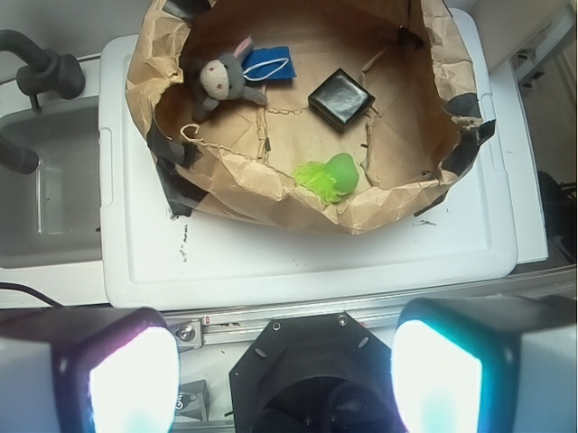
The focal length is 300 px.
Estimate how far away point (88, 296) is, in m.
0.290
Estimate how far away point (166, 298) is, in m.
0.283
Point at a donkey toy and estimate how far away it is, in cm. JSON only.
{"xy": [220, 80], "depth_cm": 25.7}
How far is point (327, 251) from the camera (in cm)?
28.4
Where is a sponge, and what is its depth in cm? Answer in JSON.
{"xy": [267, 60], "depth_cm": 27.7}
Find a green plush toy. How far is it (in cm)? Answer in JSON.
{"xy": [331, 176], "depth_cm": 26.5}
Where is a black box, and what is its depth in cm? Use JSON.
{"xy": [340, 99], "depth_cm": 27.7}
